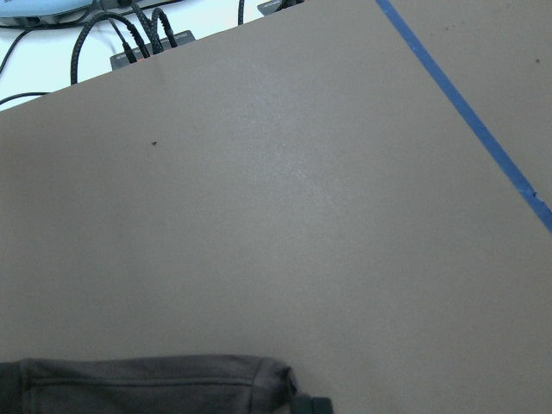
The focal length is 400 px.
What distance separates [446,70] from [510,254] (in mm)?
148

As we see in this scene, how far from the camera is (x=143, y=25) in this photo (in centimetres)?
34.1

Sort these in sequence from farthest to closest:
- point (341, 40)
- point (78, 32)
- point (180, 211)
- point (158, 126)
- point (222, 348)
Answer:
point (78, 32) > point (341, 40) > point (158, 126) > point (180, 211) > point (222, 348)

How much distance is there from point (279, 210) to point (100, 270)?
119 mm

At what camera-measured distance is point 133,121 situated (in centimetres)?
29.6

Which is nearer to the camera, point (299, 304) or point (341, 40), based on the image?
point (299, 304)

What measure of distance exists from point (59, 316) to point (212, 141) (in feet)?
0.486

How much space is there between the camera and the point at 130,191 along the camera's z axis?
27.2 cm

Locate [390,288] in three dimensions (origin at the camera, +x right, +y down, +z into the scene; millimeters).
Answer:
(68, 50, 241)

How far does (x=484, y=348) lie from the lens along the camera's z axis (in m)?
0.226

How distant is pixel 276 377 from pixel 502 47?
298 millimetres

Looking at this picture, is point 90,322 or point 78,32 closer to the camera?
point 90,322

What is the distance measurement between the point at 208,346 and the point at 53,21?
448 millimetres

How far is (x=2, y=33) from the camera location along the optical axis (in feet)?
1.565

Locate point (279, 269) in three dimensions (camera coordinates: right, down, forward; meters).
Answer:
(0.001, 0.039, 0.247)

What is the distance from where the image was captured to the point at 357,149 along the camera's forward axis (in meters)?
0.280

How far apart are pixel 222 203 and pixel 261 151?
0.156 feet

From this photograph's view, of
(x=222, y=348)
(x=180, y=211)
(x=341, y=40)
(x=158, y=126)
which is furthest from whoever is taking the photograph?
(x=341, y=40)

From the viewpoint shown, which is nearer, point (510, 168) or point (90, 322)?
point (90, 322)

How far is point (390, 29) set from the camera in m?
0.325

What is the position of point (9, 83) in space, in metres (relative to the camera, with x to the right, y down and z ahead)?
(-0.297, -0.137, 0.442)

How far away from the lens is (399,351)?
0.226 m

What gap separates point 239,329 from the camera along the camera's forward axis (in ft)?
0.760
